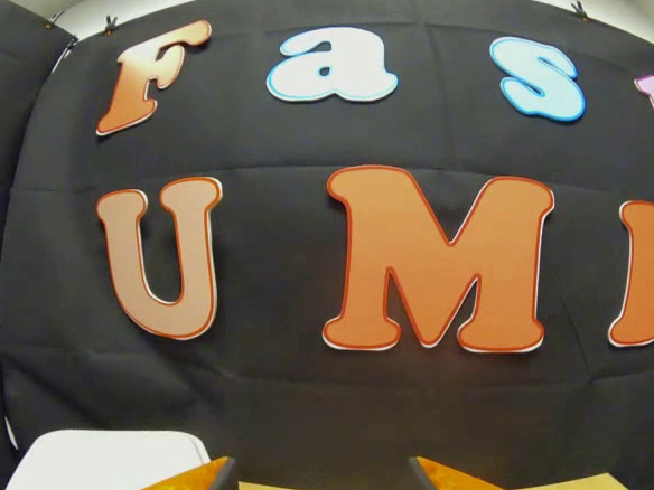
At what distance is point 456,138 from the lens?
592mm

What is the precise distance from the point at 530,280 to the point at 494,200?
6.50 inches

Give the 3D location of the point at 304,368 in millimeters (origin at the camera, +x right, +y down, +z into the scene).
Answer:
(-39, 240, 580)

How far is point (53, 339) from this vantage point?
2.013 ft

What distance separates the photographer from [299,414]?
576 millimetres

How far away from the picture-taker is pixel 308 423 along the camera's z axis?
0.57m

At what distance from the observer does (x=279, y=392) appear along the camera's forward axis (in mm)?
582

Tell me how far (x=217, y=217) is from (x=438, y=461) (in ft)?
2.19

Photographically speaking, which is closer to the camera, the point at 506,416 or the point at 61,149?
the point at 506,416

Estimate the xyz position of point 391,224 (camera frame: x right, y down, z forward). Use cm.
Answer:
(10.4, -4.0, 57.7)

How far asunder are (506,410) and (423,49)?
80.8 cm

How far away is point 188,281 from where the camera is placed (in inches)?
23.99

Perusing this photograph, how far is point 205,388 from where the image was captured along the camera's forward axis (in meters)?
0.60

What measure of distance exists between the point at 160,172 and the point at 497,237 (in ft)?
2.08

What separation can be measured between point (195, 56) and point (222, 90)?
0.15 metres

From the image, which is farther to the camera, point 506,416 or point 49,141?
point 49,141

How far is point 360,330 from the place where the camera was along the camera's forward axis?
1.871ft

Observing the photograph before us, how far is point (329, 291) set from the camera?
0.59 meters

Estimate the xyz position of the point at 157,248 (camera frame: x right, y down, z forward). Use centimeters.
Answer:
(-32.0, 0.0, 62.7)

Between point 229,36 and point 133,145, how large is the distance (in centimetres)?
35.2
